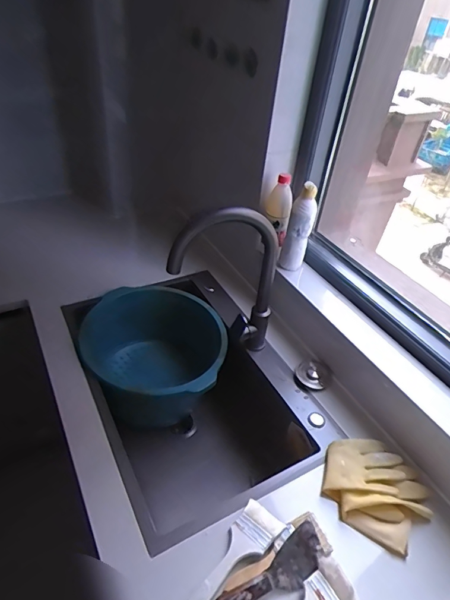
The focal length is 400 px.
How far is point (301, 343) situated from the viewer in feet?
3.180

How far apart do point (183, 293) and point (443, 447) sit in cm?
76.1

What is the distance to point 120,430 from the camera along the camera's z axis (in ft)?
3.440

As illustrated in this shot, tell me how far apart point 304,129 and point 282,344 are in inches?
21.10

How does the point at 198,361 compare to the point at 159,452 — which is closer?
the point at 159,452

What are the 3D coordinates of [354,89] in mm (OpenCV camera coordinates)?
(305, -498, 946)

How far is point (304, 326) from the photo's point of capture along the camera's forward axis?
37.26 inches

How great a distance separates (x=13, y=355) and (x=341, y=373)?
94.7cm

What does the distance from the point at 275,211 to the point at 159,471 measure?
2.466 ft

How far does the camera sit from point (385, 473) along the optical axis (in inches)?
30.37

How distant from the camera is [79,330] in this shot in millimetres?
1048

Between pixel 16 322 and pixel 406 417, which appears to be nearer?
pixel 406 417

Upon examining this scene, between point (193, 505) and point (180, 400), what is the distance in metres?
0.276

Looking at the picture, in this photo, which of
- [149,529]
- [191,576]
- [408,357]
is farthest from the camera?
[149,529]

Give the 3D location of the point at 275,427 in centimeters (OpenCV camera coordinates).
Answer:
(13.5, 34.2, 107.5)

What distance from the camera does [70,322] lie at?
41.44 inches

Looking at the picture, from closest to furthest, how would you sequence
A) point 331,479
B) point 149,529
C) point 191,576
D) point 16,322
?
point 191,576, point 331,479, point 149,529, point 16,322

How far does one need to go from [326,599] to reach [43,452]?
1163 millimetres

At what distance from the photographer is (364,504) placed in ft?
2.353

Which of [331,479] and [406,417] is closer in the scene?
[331,479]

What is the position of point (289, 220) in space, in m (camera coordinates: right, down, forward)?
(0.167, -0.207, 1.036)

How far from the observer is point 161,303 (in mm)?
1171

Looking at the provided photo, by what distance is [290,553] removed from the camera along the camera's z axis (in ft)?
2.083
